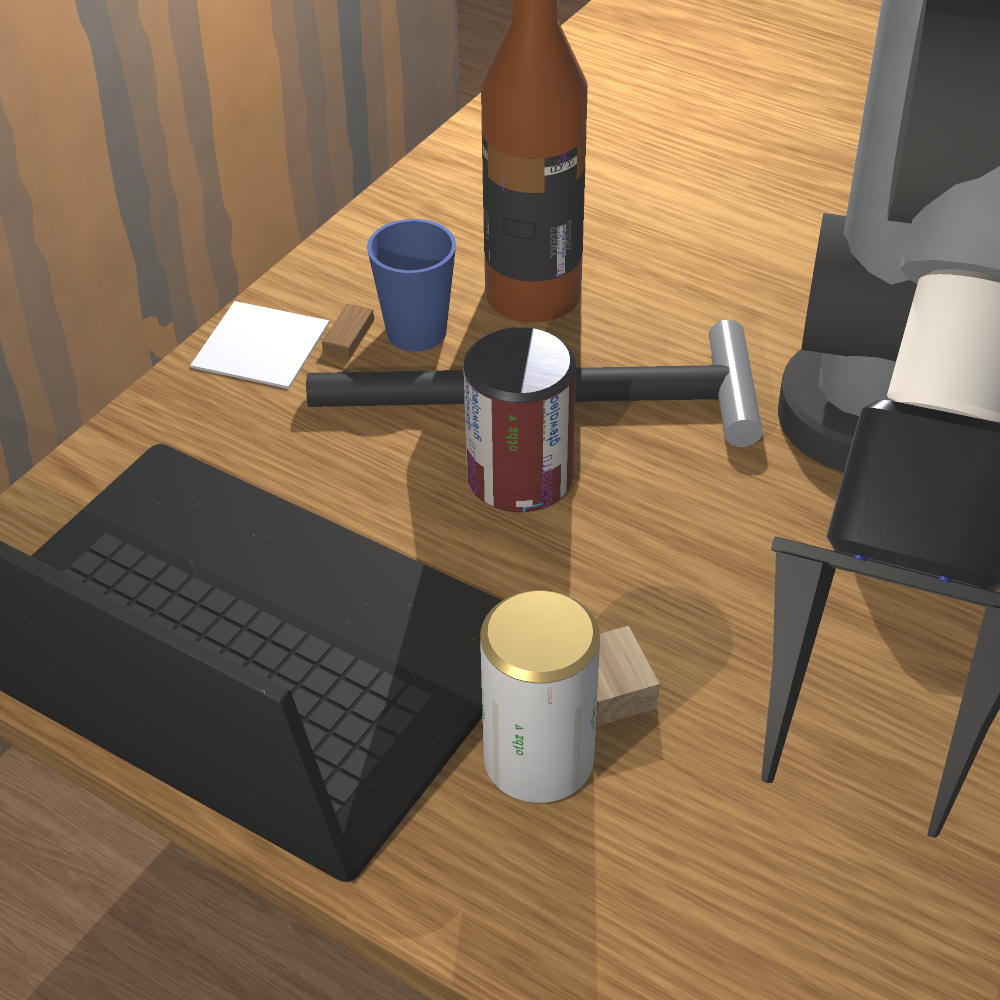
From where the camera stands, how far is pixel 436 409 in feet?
4.039

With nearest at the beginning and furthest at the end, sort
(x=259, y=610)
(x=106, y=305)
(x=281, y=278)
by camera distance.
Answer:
(x=259, y=610), (x=281, y=278), (x=106, y=305)

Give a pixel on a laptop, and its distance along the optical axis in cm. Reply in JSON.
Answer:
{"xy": [273, 614], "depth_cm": 107.9}

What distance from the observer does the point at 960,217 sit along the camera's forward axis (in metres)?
0.636

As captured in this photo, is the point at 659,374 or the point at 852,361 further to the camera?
the point at 659,374

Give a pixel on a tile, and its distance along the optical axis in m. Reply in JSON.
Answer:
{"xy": [260, 344], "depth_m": 1.281}

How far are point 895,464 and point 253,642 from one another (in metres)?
0.526

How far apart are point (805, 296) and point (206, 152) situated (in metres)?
0.702

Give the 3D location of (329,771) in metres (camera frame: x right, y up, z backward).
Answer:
(-0.101, -0.160, -0.992)

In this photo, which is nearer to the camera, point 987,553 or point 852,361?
point 987,553

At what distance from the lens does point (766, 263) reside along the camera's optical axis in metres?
1.349

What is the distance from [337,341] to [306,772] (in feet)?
1.630

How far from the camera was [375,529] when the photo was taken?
1147mm

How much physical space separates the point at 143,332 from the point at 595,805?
3.089 ft

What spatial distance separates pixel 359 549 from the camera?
1118 mm

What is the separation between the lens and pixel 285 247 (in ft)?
6.273

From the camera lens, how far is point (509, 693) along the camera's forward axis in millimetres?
918

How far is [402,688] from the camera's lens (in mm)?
1036

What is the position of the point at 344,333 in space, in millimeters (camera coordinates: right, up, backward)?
(-118, 126, -1273)
